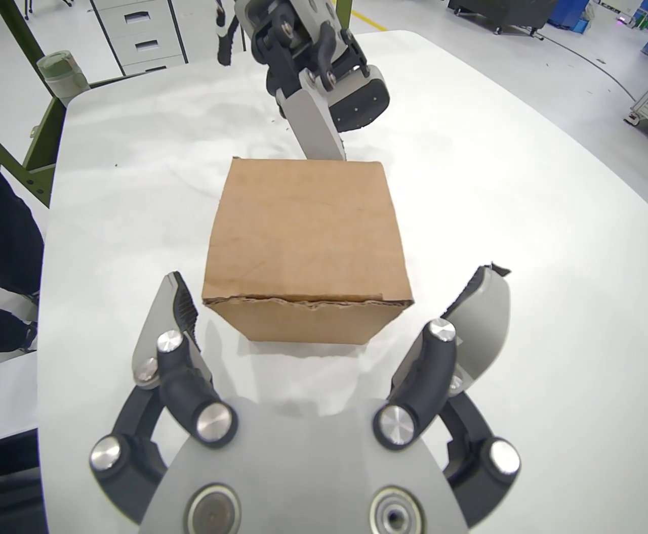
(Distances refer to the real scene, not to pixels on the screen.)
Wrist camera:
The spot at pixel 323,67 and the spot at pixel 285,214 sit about 9.2 centimeters from each other.
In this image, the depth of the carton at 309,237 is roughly 9.0 centimeters.
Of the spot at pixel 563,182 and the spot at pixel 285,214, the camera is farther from the spot at pixel 563,182.
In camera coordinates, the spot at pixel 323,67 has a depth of 12.5 centimeters.
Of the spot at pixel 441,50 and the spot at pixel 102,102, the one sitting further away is the spot at pixel 441,50.
